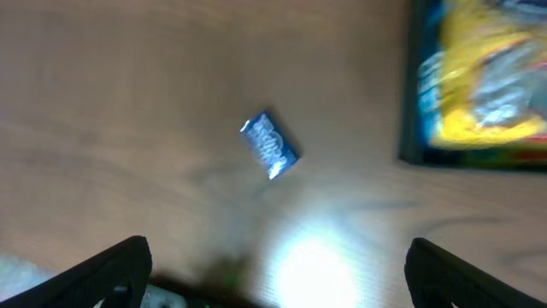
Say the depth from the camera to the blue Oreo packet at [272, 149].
Somewhere near 34.3 cm.
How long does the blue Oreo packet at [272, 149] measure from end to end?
close to 7.7 cm
